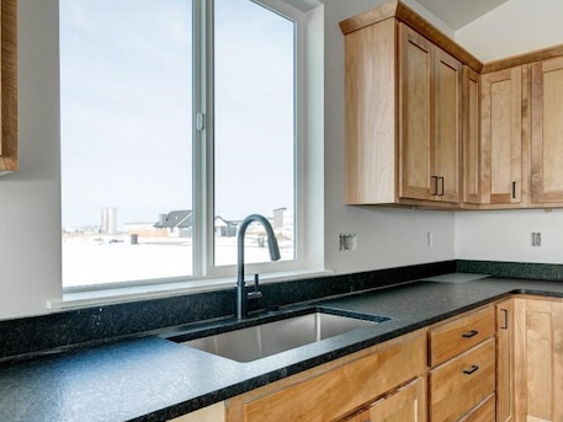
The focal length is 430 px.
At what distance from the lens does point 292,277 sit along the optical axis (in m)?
2.08

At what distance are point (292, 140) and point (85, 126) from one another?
3.39ft

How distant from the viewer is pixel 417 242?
2.93 meters

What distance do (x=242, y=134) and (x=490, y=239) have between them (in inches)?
84.9

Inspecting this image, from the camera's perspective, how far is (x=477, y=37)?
10.8 feet

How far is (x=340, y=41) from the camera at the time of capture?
7.83ft

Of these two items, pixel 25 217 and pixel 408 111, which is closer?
pixel 25 217

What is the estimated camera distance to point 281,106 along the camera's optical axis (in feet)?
7.54

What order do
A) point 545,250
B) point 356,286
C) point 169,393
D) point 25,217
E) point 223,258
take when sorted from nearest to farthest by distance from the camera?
point 169,393, point 25,217, point 223,258, point 356,286, point 545,250

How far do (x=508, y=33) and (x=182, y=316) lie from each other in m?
3.04

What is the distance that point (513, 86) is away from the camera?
110 inches

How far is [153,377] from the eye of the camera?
112 centimetres

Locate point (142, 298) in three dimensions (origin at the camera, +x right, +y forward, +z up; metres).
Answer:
(-0.48, 1.55, -0.31)

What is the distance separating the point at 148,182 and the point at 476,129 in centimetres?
220

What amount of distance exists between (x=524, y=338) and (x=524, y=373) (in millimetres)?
202

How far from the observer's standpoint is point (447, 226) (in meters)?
3.29

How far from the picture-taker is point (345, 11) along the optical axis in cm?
244

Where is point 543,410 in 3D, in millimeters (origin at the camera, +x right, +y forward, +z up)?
(1484, 2288, -1130)

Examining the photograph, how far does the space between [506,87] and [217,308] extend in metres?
2.40

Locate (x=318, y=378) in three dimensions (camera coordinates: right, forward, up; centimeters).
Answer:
(11, 124, -49)

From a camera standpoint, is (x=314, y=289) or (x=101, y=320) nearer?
(x=101, y=320)

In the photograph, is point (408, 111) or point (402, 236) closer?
point (408, 111)

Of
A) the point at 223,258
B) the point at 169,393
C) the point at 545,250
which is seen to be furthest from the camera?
the point at 545,250
